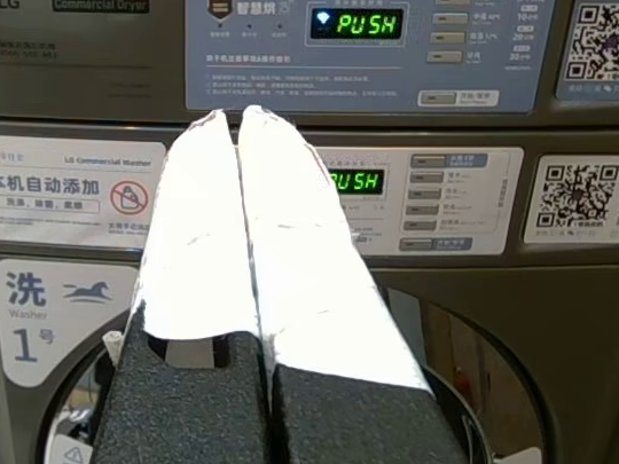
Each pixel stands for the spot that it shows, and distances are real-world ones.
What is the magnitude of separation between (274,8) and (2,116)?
0.243 meters

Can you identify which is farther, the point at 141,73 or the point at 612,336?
the point at 612,336

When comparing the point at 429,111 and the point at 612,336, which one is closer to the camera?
the point at 429,111

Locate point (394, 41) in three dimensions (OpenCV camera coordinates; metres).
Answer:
(0.064, -0.148, 0.588)

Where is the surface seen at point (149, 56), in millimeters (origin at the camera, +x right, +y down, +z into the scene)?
(-126, -138, 570)

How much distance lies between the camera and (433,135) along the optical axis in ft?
2.082

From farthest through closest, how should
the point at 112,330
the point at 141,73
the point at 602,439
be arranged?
the point at 602,439, the point at 112,330, the point at 141,73

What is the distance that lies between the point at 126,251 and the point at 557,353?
16.96 inches

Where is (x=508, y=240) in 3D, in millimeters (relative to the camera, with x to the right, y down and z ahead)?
(170, 5, 702)

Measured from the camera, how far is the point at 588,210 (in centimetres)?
70.3

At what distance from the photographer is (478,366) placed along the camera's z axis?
2.573 ft

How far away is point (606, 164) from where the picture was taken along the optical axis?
2.233 ft

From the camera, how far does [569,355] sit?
79.4 cm

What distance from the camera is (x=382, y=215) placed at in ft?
2.187

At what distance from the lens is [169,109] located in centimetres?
59.4

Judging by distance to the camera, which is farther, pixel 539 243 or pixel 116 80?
pixel 539 243

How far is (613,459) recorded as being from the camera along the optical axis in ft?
3.097

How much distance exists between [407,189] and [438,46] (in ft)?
0.412

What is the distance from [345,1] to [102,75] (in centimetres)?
19.8

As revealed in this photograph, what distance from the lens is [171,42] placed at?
566 mm

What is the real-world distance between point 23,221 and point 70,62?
160 millimetres

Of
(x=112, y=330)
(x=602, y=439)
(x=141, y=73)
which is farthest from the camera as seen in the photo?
(x=602, y=439)

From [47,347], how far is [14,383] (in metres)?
0.063
